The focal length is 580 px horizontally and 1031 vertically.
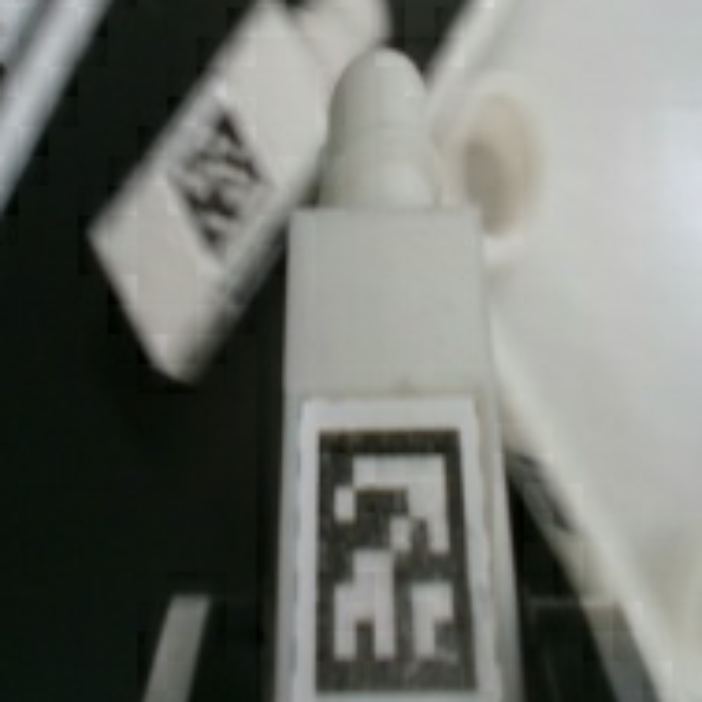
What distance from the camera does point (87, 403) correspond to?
0.621 ft

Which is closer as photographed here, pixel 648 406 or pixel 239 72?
pixel 239 72

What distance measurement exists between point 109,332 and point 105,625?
53mm

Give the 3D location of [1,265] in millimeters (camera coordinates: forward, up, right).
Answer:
(189, 15, -112)

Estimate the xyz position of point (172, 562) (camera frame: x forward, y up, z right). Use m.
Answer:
(0.190, -0.038, -0.057)

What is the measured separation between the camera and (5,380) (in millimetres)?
188

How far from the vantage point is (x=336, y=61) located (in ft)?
0.617

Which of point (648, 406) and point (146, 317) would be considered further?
point (648, 406)

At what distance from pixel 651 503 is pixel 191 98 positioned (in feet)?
0.570

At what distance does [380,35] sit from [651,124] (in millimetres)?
98

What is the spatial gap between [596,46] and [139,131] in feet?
0.521

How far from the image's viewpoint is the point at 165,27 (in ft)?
0.643

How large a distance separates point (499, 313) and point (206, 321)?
98mm

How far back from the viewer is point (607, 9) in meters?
0.208

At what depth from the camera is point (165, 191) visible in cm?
17.0

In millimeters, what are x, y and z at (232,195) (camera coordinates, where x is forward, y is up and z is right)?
(172, 26, -35)

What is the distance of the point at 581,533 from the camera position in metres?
0.188

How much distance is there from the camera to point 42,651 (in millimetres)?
186

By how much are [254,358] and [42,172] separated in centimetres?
7.6

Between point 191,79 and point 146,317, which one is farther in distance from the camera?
point 191,79

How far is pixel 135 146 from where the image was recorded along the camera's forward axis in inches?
7.62
